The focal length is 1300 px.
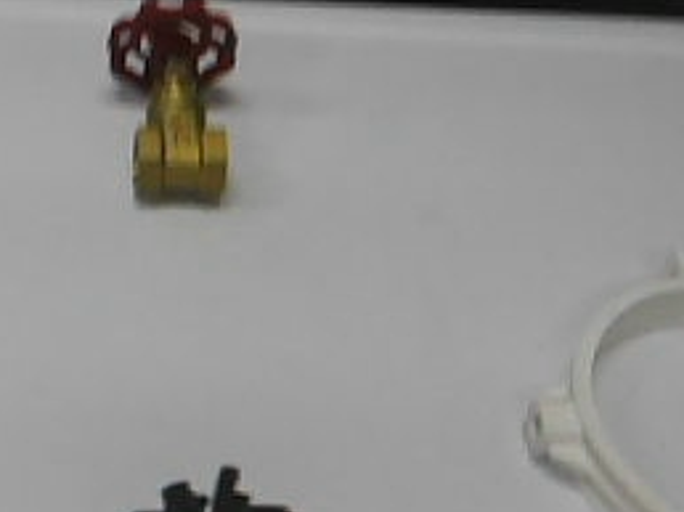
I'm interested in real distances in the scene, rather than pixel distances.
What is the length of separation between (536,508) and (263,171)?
17.2cm

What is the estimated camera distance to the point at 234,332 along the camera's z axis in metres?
0.451

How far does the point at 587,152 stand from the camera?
55.8 centimetres

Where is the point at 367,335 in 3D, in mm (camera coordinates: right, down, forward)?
(9, 28, 462)

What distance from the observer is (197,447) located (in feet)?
1.358

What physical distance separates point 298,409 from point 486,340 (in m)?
0.079

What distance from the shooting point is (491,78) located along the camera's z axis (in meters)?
0.582

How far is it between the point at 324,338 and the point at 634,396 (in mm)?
109

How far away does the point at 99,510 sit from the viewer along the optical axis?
390mm

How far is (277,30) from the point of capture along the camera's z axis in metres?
0.578

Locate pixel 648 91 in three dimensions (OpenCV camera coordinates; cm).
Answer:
(13.3, -7.2, 59.4)

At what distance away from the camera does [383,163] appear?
1.739ft

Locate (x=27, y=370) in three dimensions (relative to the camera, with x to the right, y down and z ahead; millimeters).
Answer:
(-104, 38, 423)

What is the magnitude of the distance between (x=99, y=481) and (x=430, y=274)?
0.511 ft

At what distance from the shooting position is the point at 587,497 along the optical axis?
1.406ft

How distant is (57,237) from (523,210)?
18.5 centimetres

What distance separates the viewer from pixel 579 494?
0.430 metres

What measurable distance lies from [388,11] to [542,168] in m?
0.112
